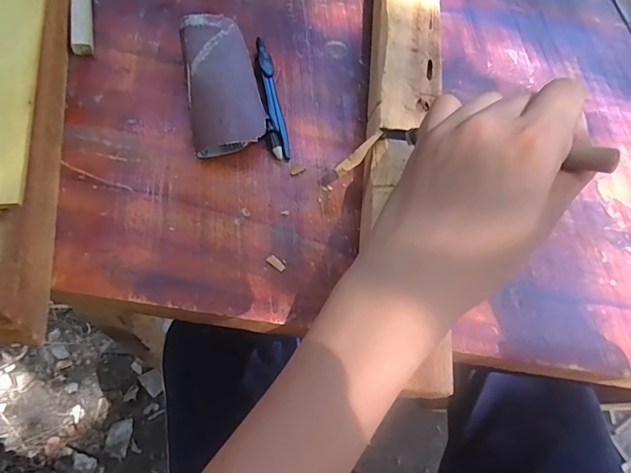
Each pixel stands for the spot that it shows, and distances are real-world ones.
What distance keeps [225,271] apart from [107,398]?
0.949m

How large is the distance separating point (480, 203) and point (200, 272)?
162 mm

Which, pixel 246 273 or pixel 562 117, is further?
pixel 246 273

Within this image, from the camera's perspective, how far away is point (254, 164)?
29.6cm

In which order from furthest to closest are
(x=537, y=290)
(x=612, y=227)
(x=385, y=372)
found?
1. (x=612, y=227)
2. (x=537, y=290)
3. (x=385, y=372)

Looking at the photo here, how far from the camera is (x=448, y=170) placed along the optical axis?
20.0 centimetres

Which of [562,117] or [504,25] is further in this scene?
[504,25]

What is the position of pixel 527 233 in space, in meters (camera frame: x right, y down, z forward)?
(0.093, -0.001, 0.191)

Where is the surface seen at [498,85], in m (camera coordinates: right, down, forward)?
(0.154, -0.127, 0.365)

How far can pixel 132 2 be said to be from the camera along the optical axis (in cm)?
34.5

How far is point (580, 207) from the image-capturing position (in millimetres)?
330

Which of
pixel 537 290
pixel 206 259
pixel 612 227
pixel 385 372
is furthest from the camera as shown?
pixel 612 227

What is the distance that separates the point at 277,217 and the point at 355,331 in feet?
0.373

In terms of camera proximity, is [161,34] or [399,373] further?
[161,34]

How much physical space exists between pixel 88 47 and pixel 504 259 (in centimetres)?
31.5

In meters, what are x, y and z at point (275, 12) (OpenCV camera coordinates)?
(-0.034, -0.191, 0.364)

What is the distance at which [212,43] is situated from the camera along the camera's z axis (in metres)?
0.300

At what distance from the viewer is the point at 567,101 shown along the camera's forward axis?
201 mm

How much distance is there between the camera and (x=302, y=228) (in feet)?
0.925

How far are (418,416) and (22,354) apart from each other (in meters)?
0.995

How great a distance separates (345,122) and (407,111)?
2.00 inches

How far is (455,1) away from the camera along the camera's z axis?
41.2 cm

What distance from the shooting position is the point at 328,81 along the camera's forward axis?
1.119ft
